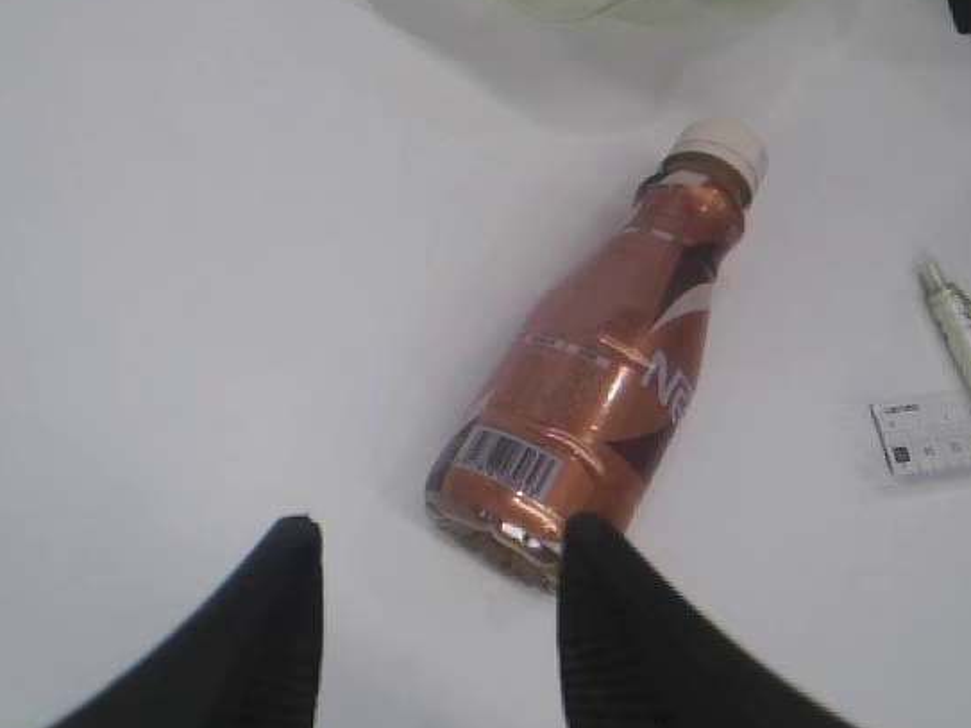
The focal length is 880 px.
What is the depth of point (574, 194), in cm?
33.0
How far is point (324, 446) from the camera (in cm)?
28.9
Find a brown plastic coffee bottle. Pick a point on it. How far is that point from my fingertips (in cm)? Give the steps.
Where the fingertips would meet: pixel (443, 577), depth ≈ 12.0 cm
Brown plastic coffee bottle: pixel (571, 428), depth ≈ 23.9 cm
Ahead = object depth - fingertip depth = 23.9 - 12.0 = 11.9 cm
Right of the fingertips ≈ 3.7 cm
Down from the fingertips ≈ -0.9 cm
Distance = √(ahead² + right² + down²) = √(11.9² + 3.7² + (-0.9)²) = 12.5 cm
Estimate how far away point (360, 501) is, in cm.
28.4
